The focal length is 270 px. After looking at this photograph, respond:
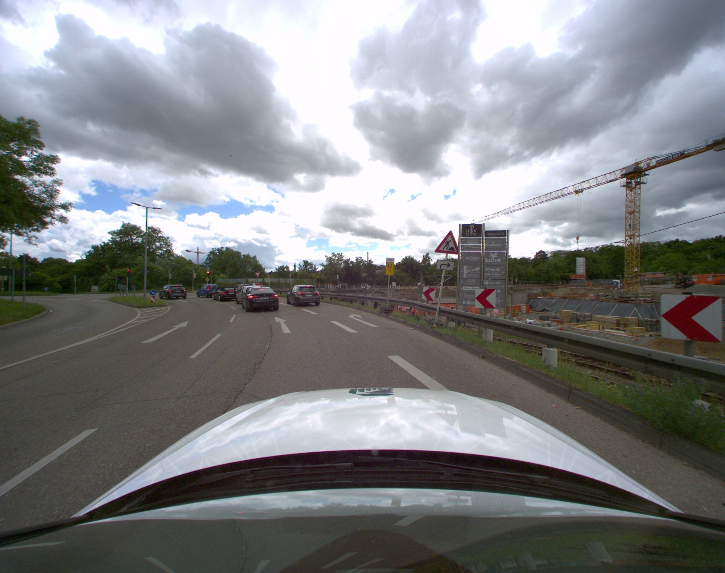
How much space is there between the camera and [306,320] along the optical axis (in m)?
11.9

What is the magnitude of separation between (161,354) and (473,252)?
872 centimetres

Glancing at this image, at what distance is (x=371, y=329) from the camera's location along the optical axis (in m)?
9.26

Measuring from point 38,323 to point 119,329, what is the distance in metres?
6.44

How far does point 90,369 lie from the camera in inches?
208

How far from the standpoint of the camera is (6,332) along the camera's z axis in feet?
33.2

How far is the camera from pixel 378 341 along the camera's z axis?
7.19 meters

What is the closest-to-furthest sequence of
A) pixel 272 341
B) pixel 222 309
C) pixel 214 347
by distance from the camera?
1. pixel 214 347
2. pixel 272 341
3. pixel 222 309

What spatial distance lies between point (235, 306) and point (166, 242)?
172ft

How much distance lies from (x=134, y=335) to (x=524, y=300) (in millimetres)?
86227

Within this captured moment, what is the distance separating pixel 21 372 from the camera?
5118mm

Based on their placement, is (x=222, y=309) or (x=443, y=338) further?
(x=222, y=309)

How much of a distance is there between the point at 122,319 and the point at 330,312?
395 inches

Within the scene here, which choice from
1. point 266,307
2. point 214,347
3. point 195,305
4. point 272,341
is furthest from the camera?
point 195,305

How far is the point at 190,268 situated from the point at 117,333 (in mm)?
53682

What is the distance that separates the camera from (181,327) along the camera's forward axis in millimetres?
10524

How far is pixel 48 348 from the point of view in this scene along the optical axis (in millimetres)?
7132

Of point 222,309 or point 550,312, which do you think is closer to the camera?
point 222,309

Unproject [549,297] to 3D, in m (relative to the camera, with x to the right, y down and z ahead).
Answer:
(50.37, 3.40, 75.13)

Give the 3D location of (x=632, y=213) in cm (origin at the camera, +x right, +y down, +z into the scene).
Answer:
(5744, -1519, 5885)

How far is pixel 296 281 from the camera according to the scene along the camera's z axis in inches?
2892

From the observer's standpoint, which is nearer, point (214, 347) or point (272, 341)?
point (214, 347)

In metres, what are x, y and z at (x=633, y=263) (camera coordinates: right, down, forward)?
(57.55, -4.56, 58.78)
